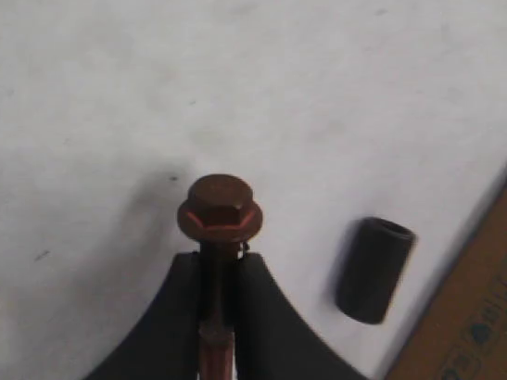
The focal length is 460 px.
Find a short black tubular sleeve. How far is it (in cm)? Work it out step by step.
Pixel: (373, 270)
Edge pixels: (350, 318), (390, 221)
Size in pixels = sqrt((390 - 350)^2 + (318 - 221)^2) = 105 px
Real size: about 3.9 cm
Distance from the camera = focal length * real size / size in pixels = 460 * 3.9 / 105 = 17.1 cm
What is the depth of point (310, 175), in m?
0.160
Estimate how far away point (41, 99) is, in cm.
11.2
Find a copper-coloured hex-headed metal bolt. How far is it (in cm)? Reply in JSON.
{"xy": [220, 208], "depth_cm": 8.9}
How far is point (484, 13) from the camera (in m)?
0.167
